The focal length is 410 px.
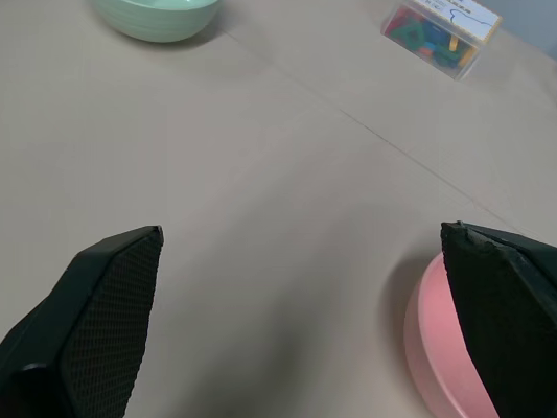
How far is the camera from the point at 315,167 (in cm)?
34.8

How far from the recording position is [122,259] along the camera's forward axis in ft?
0.25

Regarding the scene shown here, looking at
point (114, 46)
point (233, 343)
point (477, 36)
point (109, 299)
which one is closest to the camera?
point (109, 299)

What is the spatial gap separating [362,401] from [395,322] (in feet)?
0.20

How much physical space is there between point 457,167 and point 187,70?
27.4 centimetres

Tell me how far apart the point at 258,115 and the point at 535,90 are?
423mm

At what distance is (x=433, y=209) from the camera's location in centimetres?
36.3

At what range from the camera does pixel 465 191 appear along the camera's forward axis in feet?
1.28

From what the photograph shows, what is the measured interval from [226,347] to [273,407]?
1.60 inches

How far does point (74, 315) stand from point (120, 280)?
0.01 metres

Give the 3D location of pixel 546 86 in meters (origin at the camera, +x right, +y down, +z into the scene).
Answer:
(0.373, -0.171, 0.576)

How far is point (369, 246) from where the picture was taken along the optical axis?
1.036 ft

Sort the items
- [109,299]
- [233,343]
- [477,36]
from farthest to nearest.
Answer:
[477,36] > [233,343] > [109,299]

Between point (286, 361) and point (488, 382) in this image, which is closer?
point (488, 382)

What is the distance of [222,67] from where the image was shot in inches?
15.10

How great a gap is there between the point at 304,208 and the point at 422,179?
0.434 feet

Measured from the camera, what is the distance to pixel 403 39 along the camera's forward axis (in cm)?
51.9

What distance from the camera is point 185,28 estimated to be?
13.99 inches

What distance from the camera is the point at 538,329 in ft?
0.22

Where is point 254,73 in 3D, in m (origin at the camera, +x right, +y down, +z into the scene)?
(-0.023, -0.131, 0.394)

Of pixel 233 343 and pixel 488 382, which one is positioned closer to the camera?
pixel 488 382

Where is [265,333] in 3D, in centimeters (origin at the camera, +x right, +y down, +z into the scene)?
(-0.8, 7.5, 25.2)

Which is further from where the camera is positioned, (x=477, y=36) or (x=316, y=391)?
(x=477, y=36)
